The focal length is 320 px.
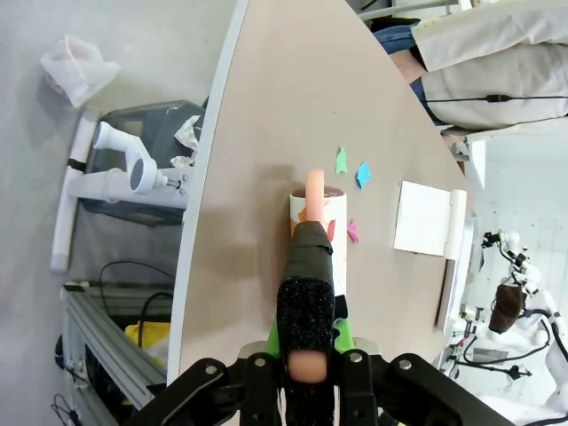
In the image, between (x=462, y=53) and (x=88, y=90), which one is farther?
(x=88, y=90)

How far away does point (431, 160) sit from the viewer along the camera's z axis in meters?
0.589

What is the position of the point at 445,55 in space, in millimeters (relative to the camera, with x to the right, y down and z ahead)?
(338, -339, 553)

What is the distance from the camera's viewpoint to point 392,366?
0.089 meters

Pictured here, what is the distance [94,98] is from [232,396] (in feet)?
3.376

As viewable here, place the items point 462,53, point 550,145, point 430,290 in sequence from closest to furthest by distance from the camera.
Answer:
point 462,53
point 430,290
point 550,145

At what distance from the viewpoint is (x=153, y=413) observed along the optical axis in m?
0.070

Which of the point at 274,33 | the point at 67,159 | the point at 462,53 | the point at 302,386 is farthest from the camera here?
the point at 67,159

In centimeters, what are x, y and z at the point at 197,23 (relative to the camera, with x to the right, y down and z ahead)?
(-34.1, -76.5, 107.8)

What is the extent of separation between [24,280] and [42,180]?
29.9cm

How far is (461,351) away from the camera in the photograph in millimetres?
2099

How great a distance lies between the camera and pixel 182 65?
3.475 ft

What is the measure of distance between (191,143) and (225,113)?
0.533 metres

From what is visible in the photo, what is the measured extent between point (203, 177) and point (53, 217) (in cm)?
85.5

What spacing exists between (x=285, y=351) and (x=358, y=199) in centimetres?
27.7

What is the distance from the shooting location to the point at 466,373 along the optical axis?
2.952 m

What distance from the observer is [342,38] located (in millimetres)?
307

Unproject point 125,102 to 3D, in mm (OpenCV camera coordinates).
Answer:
(-516, -375, 917)

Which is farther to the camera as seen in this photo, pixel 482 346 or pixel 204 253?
pixel 482 346

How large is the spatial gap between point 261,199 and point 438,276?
656 millimetres

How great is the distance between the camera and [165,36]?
98.7cm

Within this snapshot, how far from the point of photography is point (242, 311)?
0.766ft
